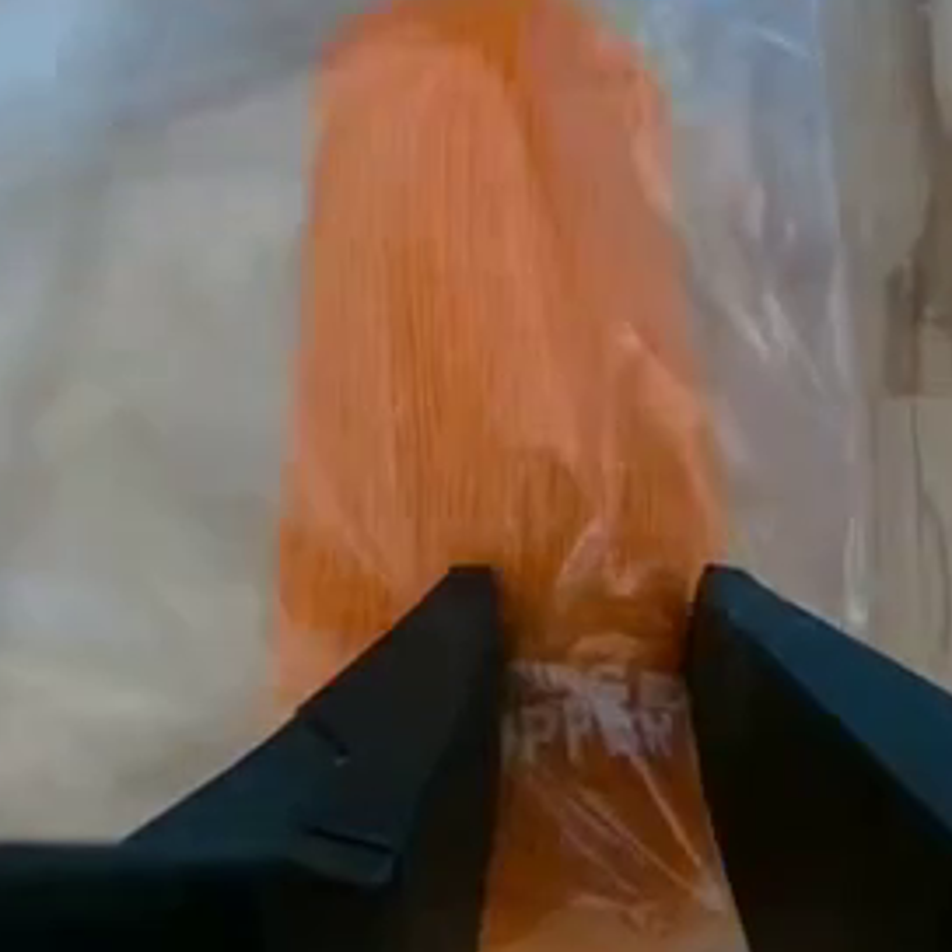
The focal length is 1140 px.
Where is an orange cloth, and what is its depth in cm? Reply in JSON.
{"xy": [498, 404], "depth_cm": 11.4}
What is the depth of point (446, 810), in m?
0.07
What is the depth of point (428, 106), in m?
0.13
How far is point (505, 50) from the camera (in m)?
0.13
